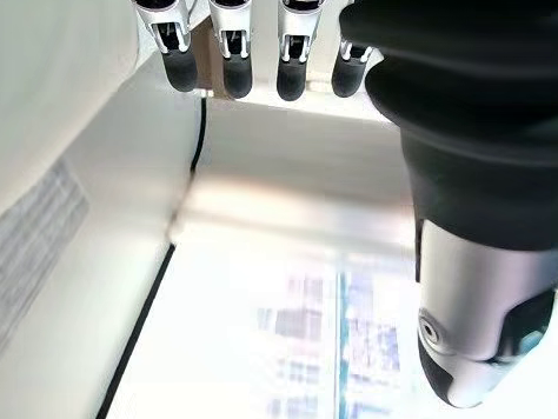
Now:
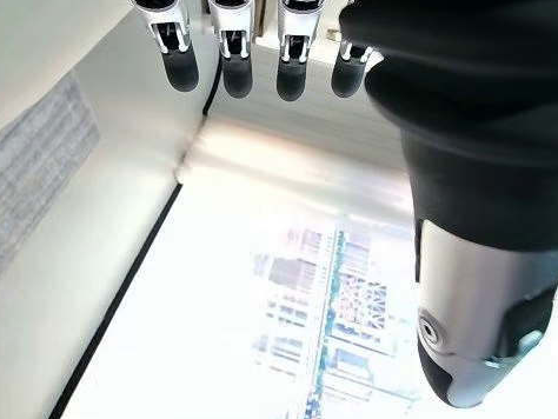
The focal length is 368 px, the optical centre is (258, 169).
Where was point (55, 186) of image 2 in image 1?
[47, 264]
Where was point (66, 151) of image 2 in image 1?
[56, 227]
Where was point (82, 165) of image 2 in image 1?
[74, 239]
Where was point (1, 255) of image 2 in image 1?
out of view
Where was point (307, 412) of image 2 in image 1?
out of view
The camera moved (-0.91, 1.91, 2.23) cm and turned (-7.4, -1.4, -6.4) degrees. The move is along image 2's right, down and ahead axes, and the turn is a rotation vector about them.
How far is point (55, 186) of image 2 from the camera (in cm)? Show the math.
Match in image 1: (47, 264)
Lens distortion: small
With the camera's turn undone = (47, 264) rotated by (7.4, 1.4, 6.4) degrees = (57, 191)
Shift in y = 191 - 186 = 5 px, too small to triangulate
Estimated depth ≈ 119.4 cm
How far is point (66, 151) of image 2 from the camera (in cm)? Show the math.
Match in image 1: (56, 227)
Lens distortion: small
With the camera's turn undone = (56, 227) rotated by (7.4, 1.4, 6.4) degrees = (67, 157)
Shift in y = 157 - 151 = 6 px, too small to triangulate
Estimated depth ≈ 119.8 cm
